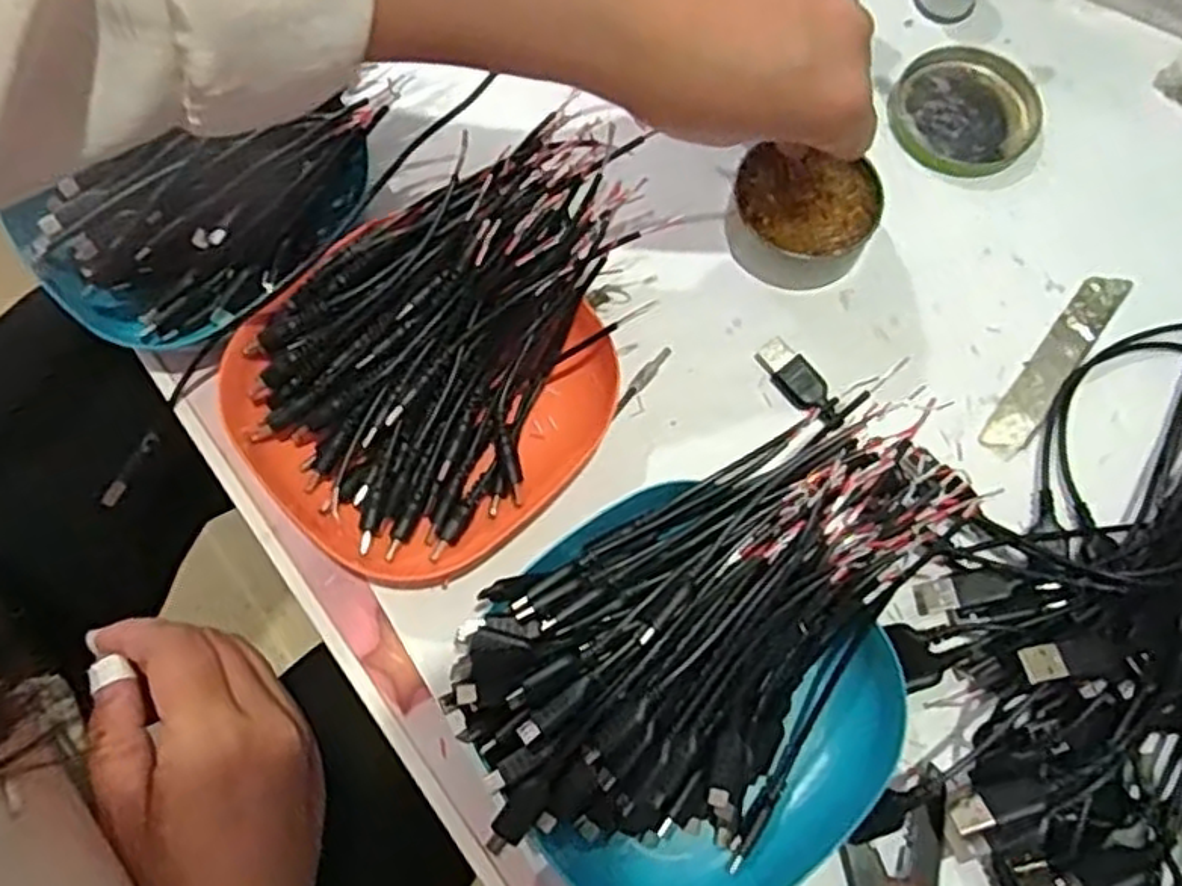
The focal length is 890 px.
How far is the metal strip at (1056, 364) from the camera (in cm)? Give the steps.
Opposite edges: (1112, 278), (995, 451)
Physical size ≈ 9.0 cm
Size in pixels = √((1112 − 995)² + (451 − 278)²) = 209 px
Distance = focal length × physical size ÷ size in pixels = 890 × 9.0 ÷ 209 = 38.3 cm
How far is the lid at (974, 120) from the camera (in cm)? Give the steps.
Opposite edges: (887, 112), (1043, 112)
Physical size ≈ 7.4 cm
Size in pixels = 1043 − 887 = 156 px
Distance = focal length × physical size ÷ size in pixels = 890 × 7.4 ÷ 156 = 42.2 cm
